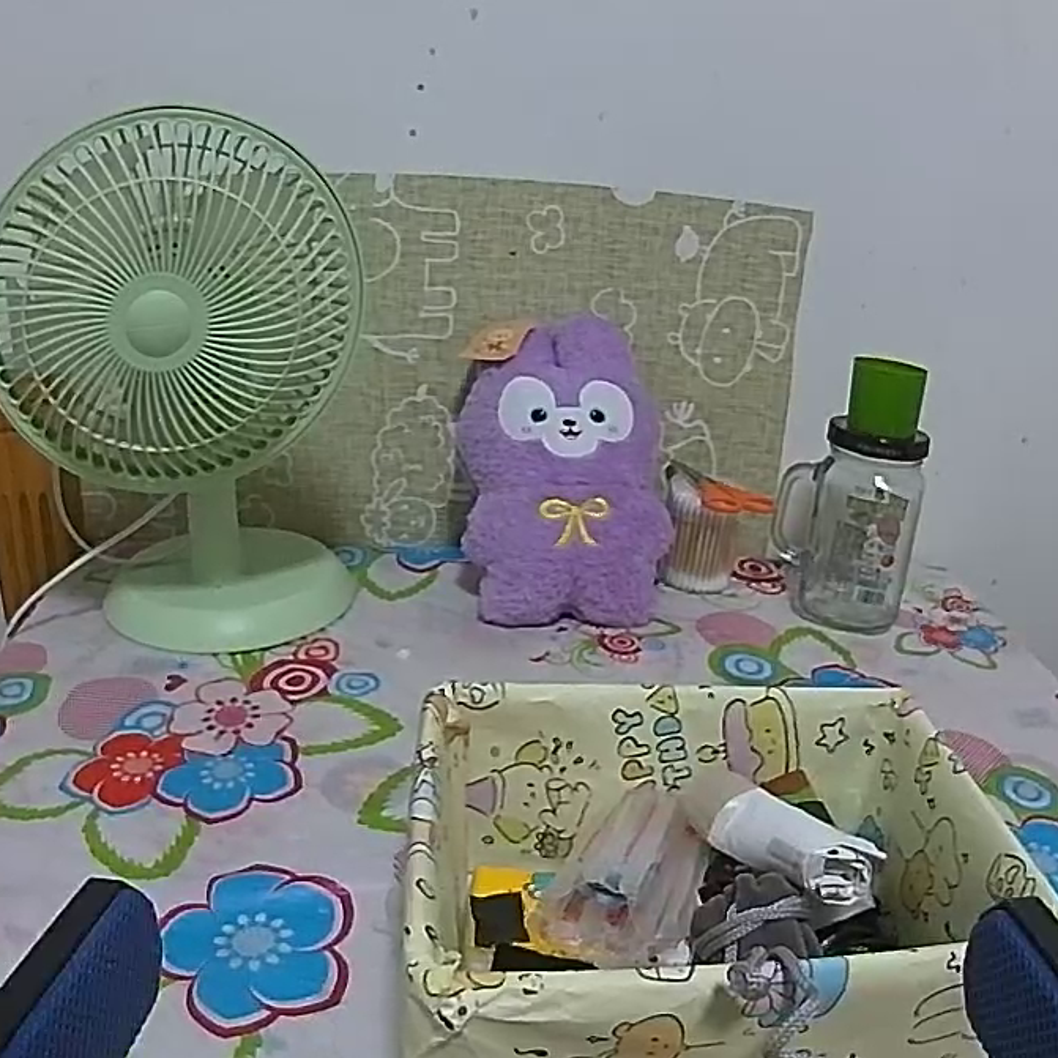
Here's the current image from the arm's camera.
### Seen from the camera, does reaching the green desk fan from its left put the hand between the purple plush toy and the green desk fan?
no

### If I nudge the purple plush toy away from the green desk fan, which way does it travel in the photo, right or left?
right

